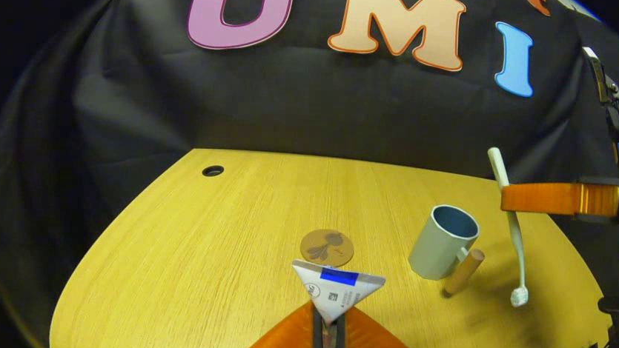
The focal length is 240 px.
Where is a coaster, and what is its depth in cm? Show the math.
Pixel: (327, 248)
Edges: (300, 244), (353, 250)
Size in the image = √((353 − 300)² + (250 − 244)²) = 53 px
Actual size ≈ 8.2 cm
Distance = focal length × actual size ÷ size in the image = 240 × 8.2 ÷ 53 = 37.1 cm
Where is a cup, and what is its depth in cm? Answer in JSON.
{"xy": [443, 241], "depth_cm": 27.4}
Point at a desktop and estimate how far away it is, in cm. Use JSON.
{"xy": [176, 277], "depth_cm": 26.4}
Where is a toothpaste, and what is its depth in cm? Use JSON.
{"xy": [338, 291], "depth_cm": 11.9}
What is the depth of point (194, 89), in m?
0.45
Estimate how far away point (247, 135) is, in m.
0.57
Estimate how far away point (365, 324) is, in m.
0.11
